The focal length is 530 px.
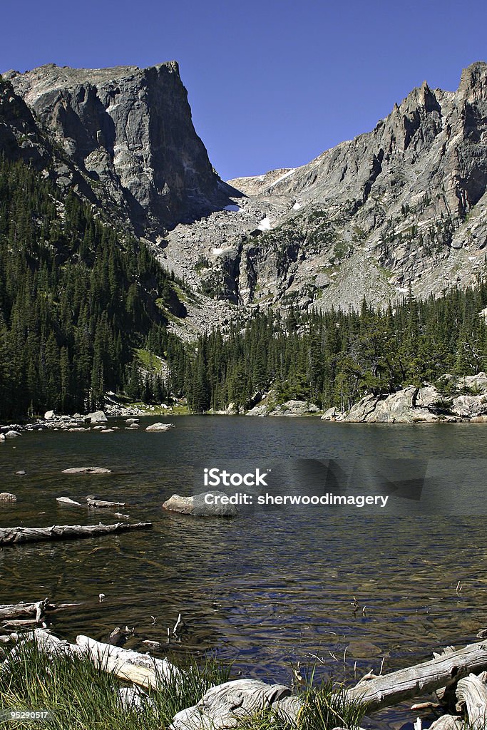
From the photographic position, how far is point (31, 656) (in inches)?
360

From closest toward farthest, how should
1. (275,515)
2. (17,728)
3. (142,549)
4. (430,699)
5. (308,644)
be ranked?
(17,728) < (430,699) < (308,644) < (142,549) < (275,515)

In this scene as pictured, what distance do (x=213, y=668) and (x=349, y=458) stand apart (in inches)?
1764

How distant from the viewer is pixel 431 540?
22906 millimetres

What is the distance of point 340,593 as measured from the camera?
54.8ft

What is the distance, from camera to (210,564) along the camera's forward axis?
65.5ft

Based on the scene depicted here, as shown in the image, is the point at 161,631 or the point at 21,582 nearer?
the point at 161,631

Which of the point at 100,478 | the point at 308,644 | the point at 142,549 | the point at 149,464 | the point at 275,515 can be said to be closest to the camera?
the point at 308,644

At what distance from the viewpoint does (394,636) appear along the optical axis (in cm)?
1338

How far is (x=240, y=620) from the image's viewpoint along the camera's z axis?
1470cm

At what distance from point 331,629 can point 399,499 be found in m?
19.8

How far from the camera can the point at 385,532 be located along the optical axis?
24.7m

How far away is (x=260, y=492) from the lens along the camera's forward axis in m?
36.5

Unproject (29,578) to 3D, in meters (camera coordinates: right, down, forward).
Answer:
(-7.38, 7.37, 18.17)

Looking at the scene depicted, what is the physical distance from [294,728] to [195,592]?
34.8 feet

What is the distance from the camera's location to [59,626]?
1402cm

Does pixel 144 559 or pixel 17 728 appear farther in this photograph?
pixel 144 559

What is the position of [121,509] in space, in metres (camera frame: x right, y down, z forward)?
(-6.88, 8.14, 29.70)

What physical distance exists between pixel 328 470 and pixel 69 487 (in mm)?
21338

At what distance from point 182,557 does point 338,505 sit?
1302 centimetres

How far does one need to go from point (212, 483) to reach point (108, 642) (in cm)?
2823

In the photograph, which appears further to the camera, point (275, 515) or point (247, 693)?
point (275, 515)

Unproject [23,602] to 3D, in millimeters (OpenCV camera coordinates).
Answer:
(-6683, 7191, 15977)
